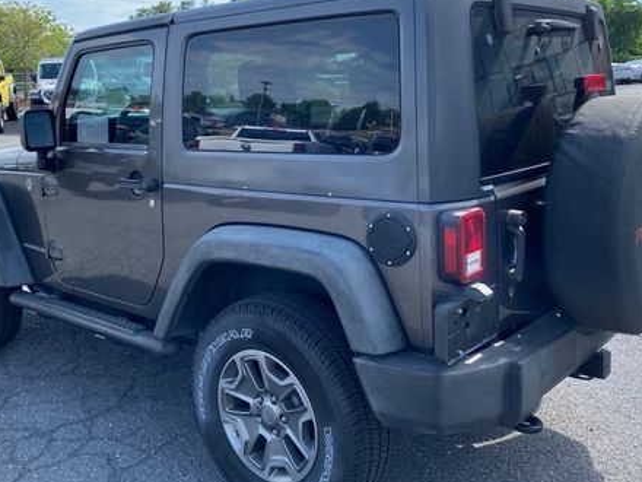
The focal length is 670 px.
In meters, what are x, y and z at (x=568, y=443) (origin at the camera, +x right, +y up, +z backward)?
(1.15, -0.94, -3.23)

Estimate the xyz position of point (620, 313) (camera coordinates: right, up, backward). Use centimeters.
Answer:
(105, -25, -241)

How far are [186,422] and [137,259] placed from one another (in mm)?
870

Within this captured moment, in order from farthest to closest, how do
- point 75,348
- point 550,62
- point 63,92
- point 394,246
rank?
point 75,348 > point 63,92 > point 550,62 > point 394,246

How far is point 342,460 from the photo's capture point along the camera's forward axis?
7.97ft

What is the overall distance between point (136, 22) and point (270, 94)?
96cm

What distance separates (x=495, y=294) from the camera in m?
2.45

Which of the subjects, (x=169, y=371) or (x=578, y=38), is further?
(x=169, y=371)

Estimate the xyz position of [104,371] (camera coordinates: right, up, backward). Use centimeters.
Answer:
(-129, -77, -396)

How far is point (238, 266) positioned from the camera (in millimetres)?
2878

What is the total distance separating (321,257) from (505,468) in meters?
1.42

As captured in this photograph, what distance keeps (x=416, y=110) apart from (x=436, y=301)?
2.09 feet

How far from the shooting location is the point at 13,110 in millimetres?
20956

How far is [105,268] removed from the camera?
3423 millimetres

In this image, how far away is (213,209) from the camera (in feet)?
9.14

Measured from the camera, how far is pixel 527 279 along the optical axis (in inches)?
103

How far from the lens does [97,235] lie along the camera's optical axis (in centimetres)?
341

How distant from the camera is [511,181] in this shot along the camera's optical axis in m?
2.53

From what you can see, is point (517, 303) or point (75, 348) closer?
point (517, 303)

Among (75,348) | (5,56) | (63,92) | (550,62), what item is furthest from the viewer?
(5,56)

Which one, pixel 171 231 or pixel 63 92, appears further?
pixel 63 92

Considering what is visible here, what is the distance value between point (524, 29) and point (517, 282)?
1.01m

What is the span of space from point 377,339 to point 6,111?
2197 cm
